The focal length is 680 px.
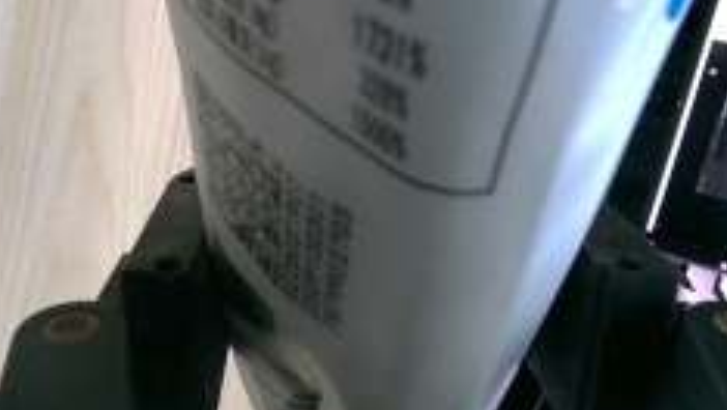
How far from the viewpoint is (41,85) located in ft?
0.624

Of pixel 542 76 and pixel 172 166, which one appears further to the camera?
pixel 172 166

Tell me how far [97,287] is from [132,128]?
5.9cm

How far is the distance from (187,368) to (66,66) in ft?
0.494

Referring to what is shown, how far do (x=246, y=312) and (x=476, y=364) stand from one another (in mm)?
30

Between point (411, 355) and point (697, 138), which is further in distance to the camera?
point (697, 138)

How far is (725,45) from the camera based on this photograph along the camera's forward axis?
151.9 cm

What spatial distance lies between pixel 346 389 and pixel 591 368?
0.029 metres

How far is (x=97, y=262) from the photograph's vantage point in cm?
23.6

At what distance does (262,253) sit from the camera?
0.240 ft

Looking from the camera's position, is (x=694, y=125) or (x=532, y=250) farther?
(x=694, y=125)

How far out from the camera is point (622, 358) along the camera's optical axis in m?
0.082

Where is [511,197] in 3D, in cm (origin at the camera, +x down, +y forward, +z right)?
(-0.1, 5.5, 1.2)

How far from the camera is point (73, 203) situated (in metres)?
0.216

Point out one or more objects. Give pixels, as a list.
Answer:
- crinkled film (383, 110)

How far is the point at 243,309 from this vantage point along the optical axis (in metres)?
0.084

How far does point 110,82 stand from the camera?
0.216 meters

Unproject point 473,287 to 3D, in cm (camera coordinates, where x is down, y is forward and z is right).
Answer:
(0.7, 6.2, 1.0)
